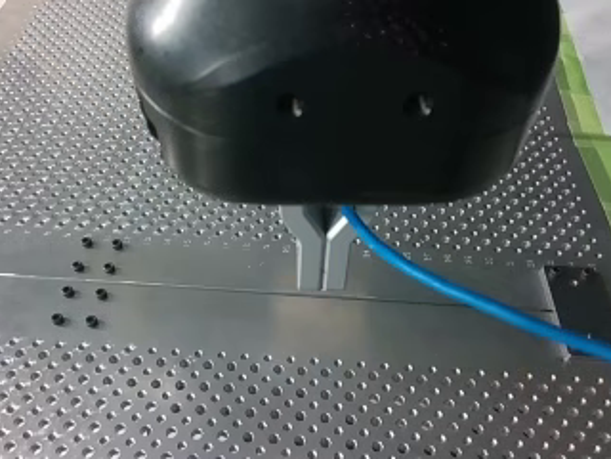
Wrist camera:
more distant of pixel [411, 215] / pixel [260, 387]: Pixel [411, 215]
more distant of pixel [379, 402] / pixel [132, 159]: Pixel [132, 159]
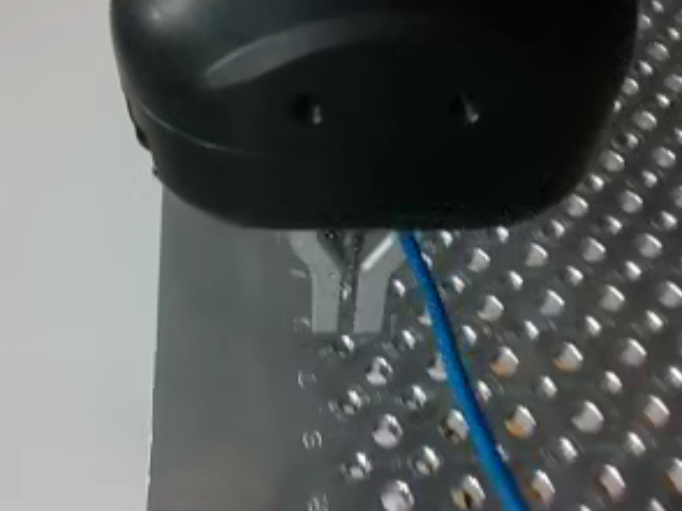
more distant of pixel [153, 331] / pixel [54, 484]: Pixel [153, 331]
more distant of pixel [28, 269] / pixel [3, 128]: Pixel [3, 128]
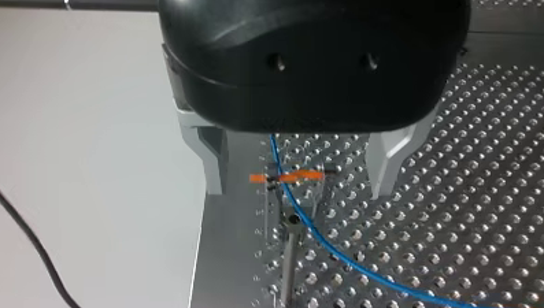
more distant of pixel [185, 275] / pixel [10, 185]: Pixel [10, 185]
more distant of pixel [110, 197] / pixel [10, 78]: Pixel [10, 78]
